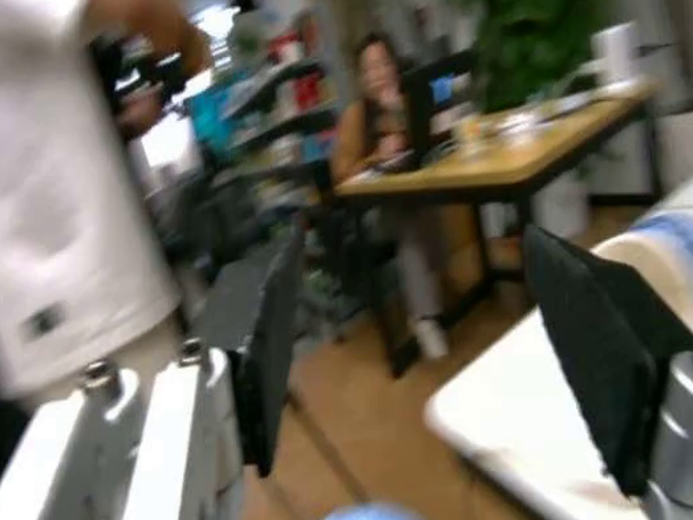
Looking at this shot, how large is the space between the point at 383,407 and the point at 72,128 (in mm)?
1445

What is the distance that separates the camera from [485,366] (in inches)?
16.06

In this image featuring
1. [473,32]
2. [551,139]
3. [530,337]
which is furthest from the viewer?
[473,32]

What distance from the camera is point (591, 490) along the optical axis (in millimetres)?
264

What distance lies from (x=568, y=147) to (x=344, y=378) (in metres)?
1.406

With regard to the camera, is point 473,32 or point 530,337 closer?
point 530,337

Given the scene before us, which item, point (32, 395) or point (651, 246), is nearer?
point (651, 246)

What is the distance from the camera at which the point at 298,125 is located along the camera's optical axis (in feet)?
9.187

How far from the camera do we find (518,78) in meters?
2.341

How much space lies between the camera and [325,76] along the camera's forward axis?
2.657 m

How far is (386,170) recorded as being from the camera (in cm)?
167.2

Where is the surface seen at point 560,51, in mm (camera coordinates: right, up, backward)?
(1126, 822, -2175)

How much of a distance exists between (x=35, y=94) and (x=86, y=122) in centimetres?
7.8

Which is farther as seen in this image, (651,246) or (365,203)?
(365,203)

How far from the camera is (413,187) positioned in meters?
1.434

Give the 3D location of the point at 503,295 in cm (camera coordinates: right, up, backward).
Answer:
(85.4, -14.4, -228.6)

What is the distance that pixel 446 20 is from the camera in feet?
10.044

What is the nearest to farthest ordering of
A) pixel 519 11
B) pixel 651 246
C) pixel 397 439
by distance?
pixel 651 246
pixel 397 439
pixel 519 11

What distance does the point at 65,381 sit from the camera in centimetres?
76.6

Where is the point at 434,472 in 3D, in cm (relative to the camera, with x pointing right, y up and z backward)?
(30.7, -55.2, -147.5)

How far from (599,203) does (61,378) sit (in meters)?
2.900

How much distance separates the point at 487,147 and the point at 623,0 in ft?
5.422

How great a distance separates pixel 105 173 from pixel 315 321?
2125mm
